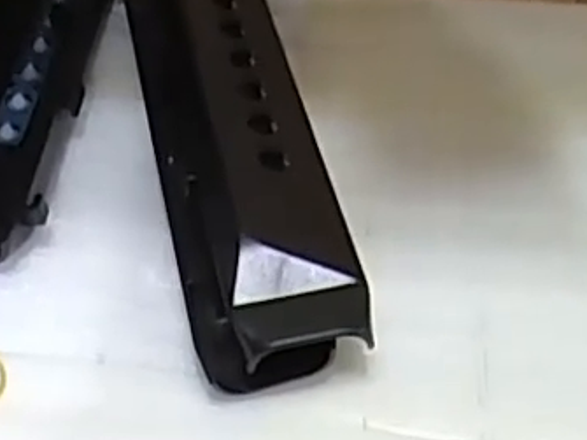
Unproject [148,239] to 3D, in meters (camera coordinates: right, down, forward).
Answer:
(-0.059, 0.008, 0.408)

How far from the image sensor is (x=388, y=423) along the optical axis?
1.180 feet

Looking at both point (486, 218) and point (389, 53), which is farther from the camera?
point (389, 53)

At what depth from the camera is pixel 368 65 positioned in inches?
19.64

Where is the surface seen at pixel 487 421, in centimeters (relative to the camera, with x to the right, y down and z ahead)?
(6.9, 7.1, 36.2)

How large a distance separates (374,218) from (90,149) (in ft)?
0.421

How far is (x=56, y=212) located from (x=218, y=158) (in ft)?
0.240

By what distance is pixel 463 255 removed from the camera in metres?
0.417

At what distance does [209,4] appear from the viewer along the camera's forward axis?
18.24 inches

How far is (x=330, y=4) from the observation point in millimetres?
535

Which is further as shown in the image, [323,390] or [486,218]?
[486,218]

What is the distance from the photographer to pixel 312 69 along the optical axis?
49.5 centimetres

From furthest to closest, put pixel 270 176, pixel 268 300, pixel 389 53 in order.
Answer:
1. pixel 389 53
2. pixel 270 176
3. pixel 268 300

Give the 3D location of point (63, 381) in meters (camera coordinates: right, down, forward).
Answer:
(-0.083, 0.058, 0.362)

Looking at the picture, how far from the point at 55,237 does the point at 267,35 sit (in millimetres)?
135

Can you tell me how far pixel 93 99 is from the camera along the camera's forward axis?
0.472 m

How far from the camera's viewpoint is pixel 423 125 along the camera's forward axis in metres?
0.470

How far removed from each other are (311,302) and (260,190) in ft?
0.178

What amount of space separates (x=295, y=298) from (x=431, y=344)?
0.201 feet

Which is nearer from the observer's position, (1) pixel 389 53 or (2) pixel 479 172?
(2) pixel 479 172

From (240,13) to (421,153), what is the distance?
106 mm

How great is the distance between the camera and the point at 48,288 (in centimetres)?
38.9

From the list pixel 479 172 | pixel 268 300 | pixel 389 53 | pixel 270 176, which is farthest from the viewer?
pixel 389 53
